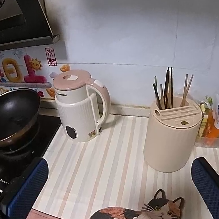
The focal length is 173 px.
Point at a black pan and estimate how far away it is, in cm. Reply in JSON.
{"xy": [8, 114], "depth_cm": 60.5}
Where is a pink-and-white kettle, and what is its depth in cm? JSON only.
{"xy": [81, 109], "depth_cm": 51.7}
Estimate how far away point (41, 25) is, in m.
0.434
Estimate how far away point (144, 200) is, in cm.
43.1
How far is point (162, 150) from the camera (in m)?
0.434
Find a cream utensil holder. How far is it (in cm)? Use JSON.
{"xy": [170, 134], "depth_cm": 39.2}
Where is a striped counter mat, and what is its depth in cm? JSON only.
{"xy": [100, 170], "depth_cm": 51.0}
